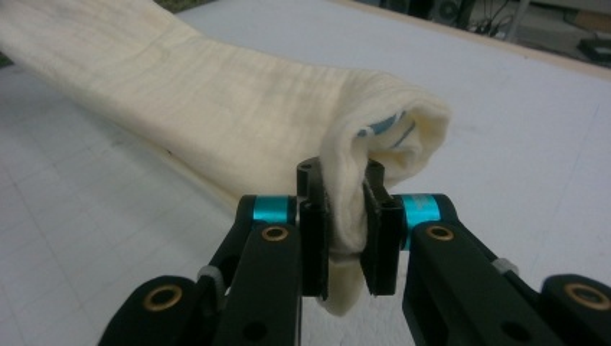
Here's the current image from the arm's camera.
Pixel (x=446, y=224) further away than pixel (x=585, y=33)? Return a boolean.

false

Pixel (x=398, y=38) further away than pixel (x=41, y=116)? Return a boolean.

true

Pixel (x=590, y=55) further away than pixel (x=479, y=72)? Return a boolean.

true

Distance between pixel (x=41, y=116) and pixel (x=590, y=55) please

I get 228.9 cm.

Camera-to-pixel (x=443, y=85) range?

Around 28.2 cm.

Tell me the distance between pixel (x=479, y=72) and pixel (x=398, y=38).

Approximately 10.0 cm.

